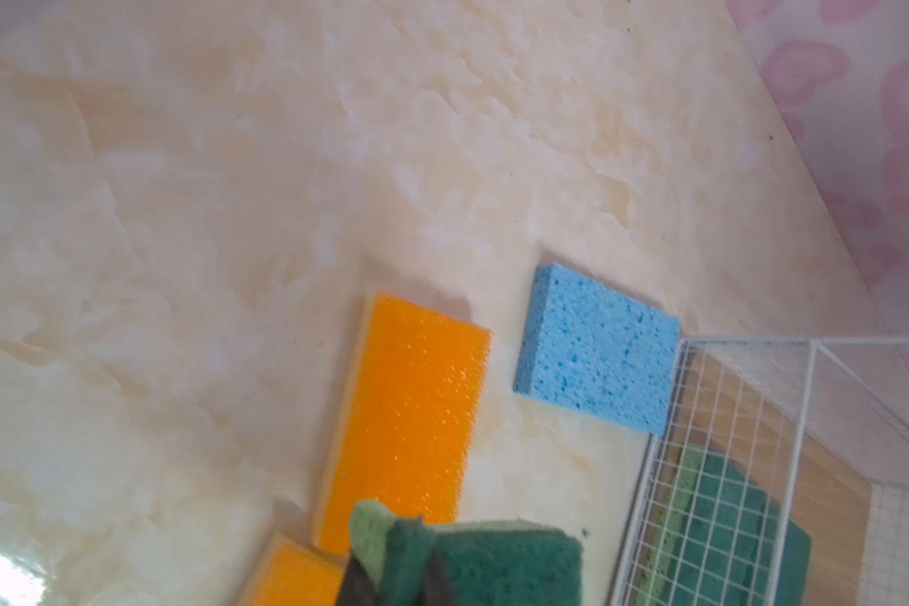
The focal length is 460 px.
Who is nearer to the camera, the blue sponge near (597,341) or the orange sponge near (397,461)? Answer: It looks like the orange sponge is nearer.
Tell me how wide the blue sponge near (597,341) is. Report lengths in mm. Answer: Probably around 76 millimetres.
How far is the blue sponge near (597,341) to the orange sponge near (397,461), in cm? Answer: Straight line: 15.0 centimetres.
